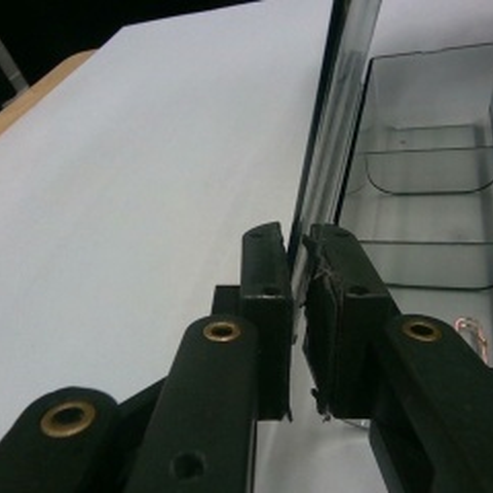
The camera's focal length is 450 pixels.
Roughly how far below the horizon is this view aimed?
42°

